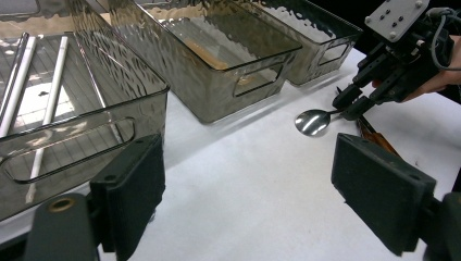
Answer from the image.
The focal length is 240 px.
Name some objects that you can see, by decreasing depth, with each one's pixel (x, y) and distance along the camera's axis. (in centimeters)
1. clear gray plastic bin: [326, 39], 46.1 cm
2. clear gray plastic bin: [217, 58], 38.3 cm
3. white chopstick: [28, 53], 28.7 cm
4. clear gray plastic bin: [110, 98], 27.5 cm
5. white chopstick: [53, 98], 25.2 cm

